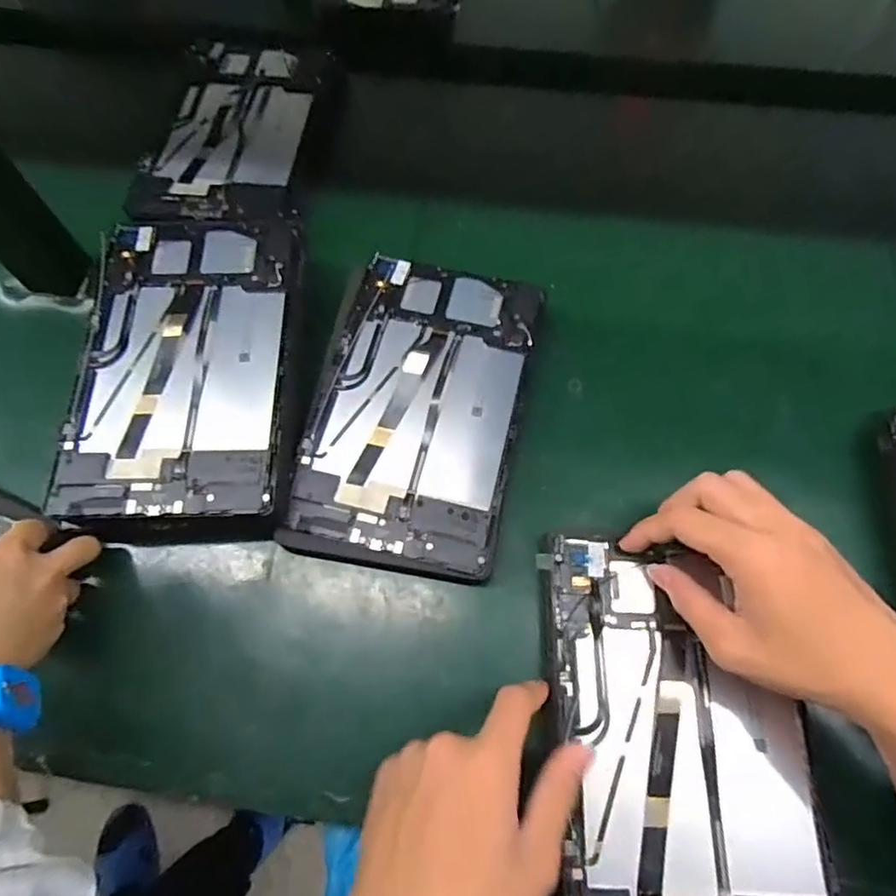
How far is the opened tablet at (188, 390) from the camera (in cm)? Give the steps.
Opposite edges: (172, 222), (172, 520)
Actual span ≈ 21.9 cm
Apparent span = 520 - 222 = 298 px
Focal length ≈ 560 px
Distance from the camera = focal length · actual span / apparent span = 560 · 21.9 / 298 = 41.2 cm
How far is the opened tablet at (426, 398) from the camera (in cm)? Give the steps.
Opposite edges: (440, 268), (382, 569)
Actual span ≈ 23.3 cm
Apparent span = √((440 - 382)² + (569 - 268)²) = 307 px
Distance from the camera = focal length · actual span / apparent span = 560 · 23.3 / 307 = 42.5 cm
